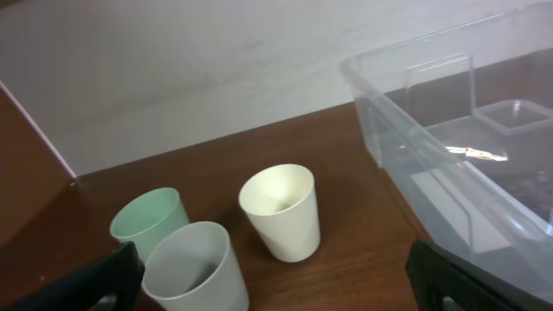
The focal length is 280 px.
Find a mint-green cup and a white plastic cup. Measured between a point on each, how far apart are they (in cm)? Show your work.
Mint-green cup: pixel (133, 224), depth ≈ 32.8 cm
White plastic cup: pixel (277, 198), depth ≈ 32.4 cm
Difference across the image ≈ 17.2 cm
Depth difference = 32.8 − 32.4 = 0.4 cm
Total distance = √(difference across the image² + depth difference²) = √(17.2² + 0.4²) = 17.2 cm
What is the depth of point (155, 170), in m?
0.594
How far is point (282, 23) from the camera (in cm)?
53.5
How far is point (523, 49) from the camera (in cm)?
38.5
